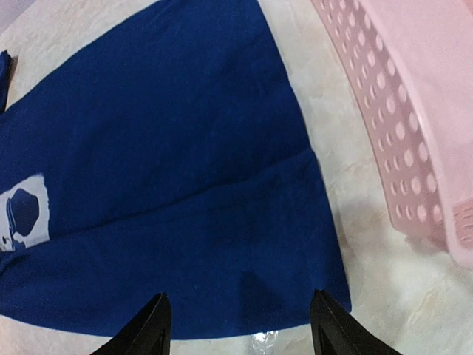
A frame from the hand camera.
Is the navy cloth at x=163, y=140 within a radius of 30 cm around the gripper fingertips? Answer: yes
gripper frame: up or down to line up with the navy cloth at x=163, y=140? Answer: up
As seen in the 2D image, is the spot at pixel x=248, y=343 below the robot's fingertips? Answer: yes
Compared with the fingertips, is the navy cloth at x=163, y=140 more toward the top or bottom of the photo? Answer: top
